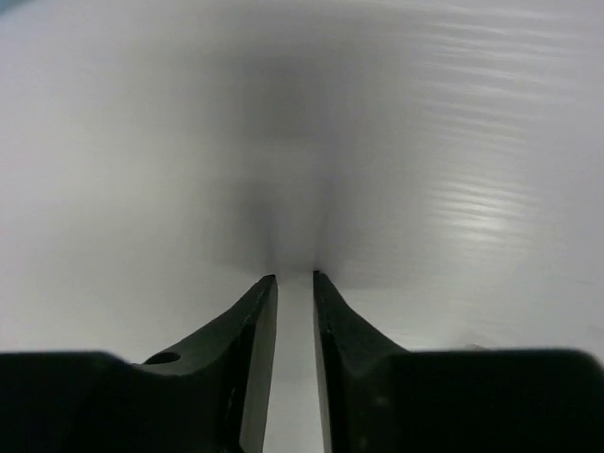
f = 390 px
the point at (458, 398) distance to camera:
0.032 m.
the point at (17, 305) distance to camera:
0.191 m.
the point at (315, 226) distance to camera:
0.139 m.
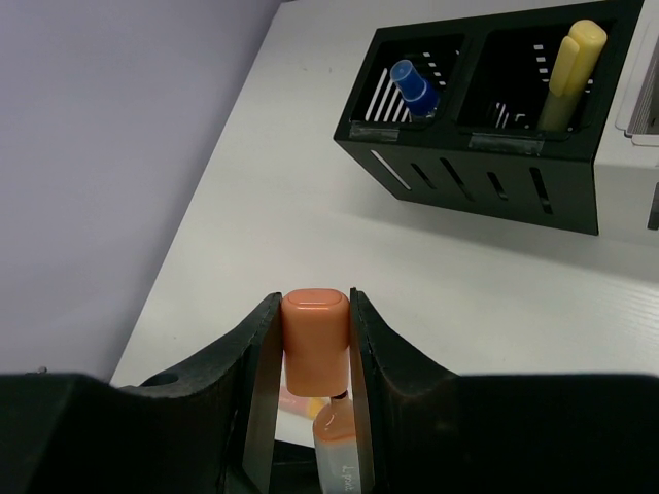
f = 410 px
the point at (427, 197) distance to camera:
0.384 m.
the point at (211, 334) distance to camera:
0.528 m.
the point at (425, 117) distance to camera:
0.309 m.
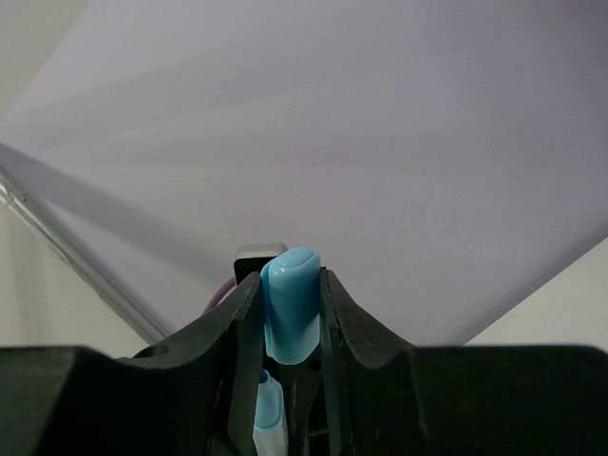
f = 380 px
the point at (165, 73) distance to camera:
0.623 m.
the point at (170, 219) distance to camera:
0.688 m.
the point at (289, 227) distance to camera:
0.677 m.
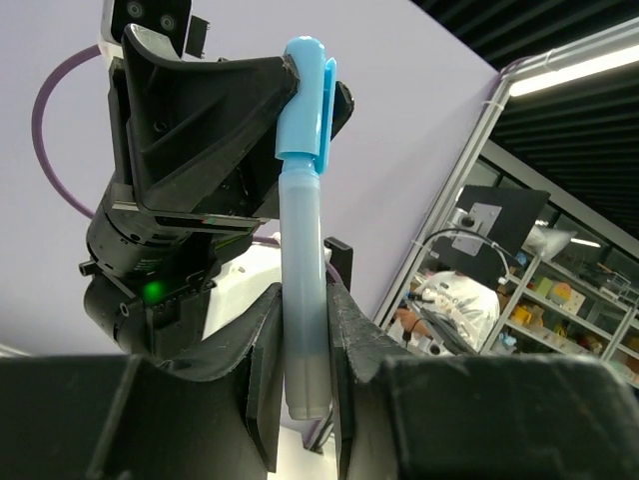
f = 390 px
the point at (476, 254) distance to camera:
0.806 m.
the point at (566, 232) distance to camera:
4.704 m.
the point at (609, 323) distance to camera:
5.186 m.
